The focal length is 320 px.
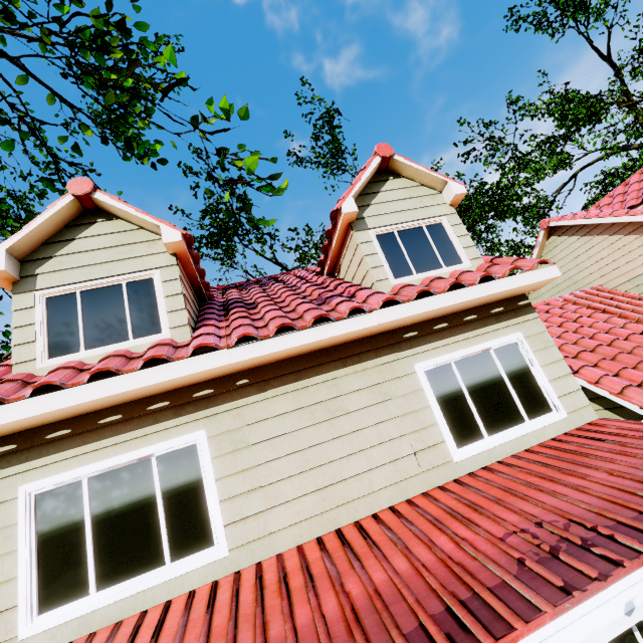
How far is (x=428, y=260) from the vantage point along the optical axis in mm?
5586

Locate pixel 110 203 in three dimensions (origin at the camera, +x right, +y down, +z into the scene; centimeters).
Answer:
(-312, -174, 474)

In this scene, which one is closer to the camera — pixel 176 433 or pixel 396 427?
pixel 176 433

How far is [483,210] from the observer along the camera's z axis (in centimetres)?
2198

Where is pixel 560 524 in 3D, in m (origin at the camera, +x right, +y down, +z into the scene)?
(2.12, 1.81, 2.86)

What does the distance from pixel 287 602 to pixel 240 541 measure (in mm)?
1030

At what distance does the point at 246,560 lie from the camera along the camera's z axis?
359 cm

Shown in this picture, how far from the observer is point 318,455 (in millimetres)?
4109

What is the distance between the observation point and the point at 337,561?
3236mm

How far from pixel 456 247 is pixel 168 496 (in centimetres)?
575

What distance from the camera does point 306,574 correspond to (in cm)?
314

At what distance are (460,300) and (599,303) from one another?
8.00 meters

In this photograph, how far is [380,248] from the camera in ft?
18.1

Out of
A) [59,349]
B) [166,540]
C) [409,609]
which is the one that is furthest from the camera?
[59,349]

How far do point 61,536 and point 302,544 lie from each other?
2.62 meters

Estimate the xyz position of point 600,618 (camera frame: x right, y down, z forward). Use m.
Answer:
(1.82, 1.94, 2.10)

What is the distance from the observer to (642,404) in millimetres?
5914

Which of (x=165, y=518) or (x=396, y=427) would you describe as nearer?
(x=165, y=518)

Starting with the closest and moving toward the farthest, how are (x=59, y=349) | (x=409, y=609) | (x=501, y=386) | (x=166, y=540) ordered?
1. (x=409, y=609)
2. (x=166, y=540)
3. (x=59, y=349)
4. (x=501, y=386)

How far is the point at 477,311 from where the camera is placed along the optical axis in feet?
17.3

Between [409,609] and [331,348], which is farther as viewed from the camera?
[331,348]

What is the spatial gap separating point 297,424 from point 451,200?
4.85m

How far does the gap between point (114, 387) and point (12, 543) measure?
183 cm
